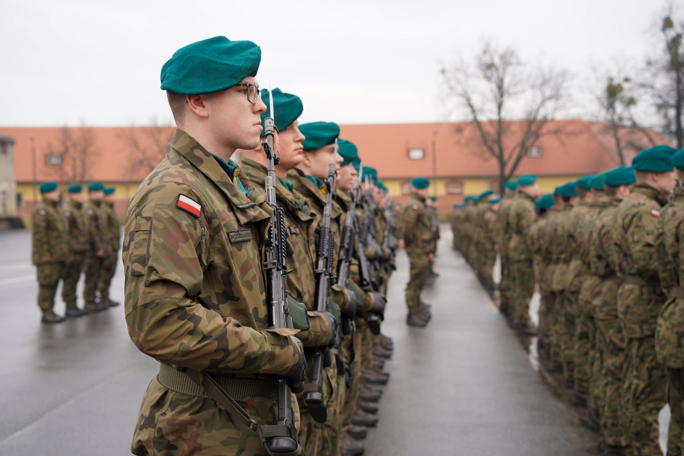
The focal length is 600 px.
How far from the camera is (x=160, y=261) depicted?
1.61 metres

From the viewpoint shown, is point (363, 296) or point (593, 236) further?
point (593, 236)

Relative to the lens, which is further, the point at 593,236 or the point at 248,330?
the point at 593,236

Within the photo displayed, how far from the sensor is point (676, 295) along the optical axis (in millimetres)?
3455

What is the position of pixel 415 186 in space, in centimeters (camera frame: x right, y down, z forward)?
(125, -71, 1022)

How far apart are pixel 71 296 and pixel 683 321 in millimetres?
9587

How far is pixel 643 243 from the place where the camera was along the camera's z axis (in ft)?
12.8

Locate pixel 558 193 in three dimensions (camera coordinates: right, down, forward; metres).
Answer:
(2.58, -0.41, 7.21)

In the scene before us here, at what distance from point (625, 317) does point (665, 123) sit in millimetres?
23664

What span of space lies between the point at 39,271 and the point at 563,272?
311 inches

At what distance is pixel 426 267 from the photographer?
954 centimetres

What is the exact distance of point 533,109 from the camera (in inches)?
1545

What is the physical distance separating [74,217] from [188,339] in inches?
395

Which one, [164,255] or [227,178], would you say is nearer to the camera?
[164,255]

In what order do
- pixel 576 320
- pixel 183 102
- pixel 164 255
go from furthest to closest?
pixel 576 320 → pixel 183 102 → pixel 164 255

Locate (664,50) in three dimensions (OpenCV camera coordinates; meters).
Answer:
(12.63, -6.95, 23.62)

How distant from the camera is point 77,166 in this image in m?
47.2

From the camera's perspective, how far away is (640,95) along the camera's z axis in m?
24.9

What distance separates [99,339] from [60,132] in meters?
45.7

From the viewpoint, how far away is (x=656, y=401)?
12.6ft

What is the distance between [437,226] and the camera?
1149 centimetres

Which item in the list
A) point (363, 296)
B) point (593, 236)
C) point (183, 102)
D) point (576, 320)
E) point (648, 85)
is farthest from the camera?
point (648, 85)

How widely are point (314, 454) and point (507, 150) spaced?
1716 inches
